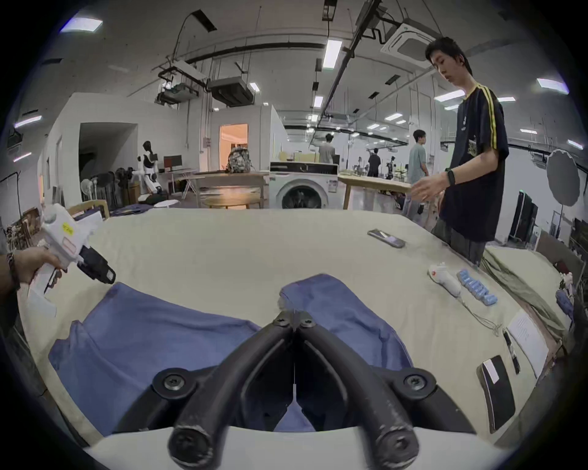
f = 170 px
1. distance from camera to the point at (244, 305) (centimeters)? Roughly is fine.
32 centimeters
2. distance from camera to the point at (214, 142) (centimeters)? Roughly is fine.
545 centimeters
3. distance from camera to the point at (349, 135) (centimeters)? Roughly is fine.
685 centimeters
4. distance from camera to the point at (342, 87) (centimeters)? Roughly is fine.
572 centimeters
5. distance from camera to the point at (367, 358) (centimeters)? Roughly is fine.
21 centimeters
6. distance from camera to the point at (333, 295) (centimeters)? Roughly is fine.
34 centimeters
